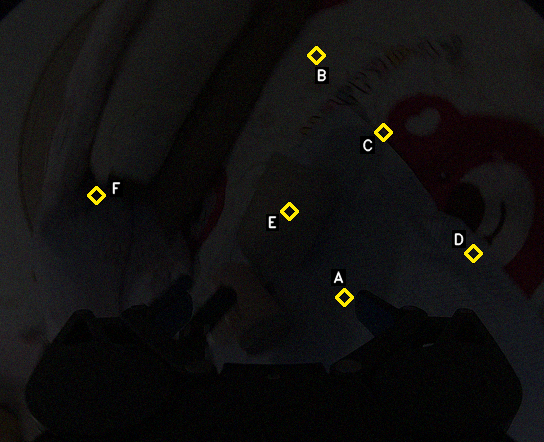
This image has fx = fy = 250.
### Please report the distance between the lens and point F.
45.4 centimetres

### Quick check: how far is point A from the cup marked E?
9.7 centimetres

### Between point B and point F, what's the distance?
51.2 centimetres

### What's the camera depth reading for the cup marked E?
21.6 centimetres

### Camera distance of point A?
22.9 centimetres

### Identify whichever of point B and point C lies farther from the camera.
point B

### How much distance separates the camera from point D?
15.7 centimetres

